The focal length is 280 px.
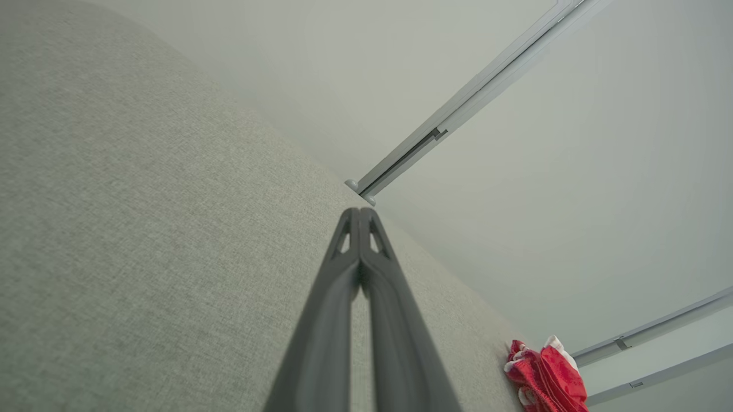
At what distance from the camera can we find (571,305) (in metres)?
0.959

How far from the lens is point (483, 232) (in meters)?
0.834

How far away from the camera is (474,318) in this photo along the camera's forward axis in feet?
1.491

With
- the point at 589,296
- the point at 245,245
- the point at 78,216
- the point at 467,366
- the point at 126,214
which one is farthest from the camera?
the point at 589,296

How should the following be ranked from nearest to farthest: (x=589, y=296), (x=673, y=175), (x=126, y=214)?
(x=126, y=214)
(x=673, y=175)
(x=589, y=296)

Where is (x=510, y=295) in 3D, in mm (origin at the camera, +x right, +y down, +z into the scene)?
(487, 303, 957)

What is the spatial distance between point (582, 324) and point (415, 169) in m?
0.870

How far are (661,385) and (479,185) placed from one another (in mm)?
1019

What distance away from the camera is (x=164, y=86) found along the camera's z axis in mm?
285

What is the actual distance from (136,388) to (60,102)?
207 mm

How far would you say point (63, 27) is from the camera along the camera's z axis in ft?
0.784

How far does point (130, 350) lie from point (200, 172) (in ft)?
0.482

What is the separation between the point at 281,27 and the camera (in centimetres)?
59.0

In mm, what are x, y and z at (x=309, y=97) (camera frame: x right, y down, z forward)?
(-136, -260, 666)

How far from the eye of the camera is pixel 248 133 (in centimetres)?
33.9

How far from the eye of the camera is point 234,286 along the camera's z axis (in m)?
0.201

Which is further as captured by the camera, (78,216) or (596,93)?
(596,93)

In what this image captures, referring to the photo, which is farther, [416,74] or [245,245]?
[416,74]

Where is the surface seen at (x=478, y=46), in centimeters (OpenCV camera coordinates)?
(23.8, -33.9, 58.2)

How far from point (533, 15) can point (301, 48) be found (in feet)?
1.599

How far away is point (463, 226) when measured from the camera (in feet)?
2.722

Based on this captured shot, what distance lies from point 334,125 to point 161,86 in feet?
1.453

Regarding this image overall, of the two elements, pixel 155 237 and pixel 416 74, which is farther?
pixel 416 74
